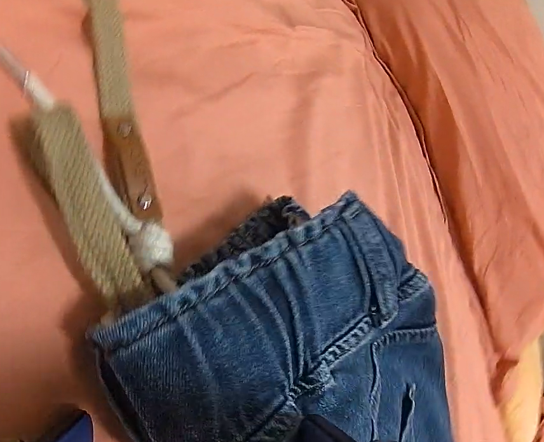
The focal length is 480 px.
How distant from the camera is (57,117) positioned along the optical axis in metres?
0.152

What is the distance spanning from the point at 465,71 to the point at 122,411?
2.280ft

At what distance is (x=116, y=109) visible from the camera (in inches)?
7.22

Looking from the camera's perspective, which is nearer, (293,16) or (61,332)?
(61,332)

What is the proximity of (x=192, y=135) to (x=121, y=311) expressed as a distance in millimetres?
106

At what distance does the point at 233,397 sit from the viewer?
130 mm

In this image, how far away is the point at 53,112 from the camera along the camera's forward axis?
0.152 m

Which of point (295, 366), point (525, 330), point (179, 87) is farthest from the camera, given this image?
point (525, 330)

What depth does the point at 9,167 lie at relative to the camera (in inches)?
5.30

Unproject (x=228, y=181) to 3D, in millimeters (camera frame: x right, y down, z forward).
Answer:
(-22, -20, 239)

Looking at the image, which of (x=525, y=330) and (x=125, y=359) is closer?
(x=125, y=359)

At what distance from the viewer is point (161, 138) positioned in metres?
0.206

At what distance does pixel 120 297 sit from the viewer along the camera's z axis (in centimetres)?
15.1

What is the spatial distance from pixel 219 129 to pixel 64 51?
3.85 inches

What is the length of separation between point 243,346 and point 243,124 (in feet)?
0.548

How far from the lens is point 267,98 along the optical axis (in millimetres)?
313

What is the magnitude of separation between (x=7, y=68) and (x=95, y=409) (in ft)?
0.400

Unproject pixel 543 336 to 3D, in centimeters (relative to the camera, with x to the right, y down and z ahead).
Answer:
(61.0, 21.9, 89.9)

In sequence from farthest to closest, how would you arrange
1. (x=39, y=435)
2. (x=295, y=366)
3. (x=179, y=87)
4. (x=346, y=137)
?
(x=346, y=137)
(x=179, y=87)
(x=295, y=366)
(x=39, y=435)

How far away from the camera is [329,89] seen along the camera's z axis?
16.96 inches

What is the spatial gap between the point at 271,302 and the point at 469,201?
2.003 ft

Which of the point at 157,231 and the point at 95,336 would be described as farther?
the point at 157,231

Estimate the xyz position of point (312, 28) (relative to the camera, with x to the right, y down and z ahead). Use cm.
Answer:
(4.7, -19.9, 45.9)
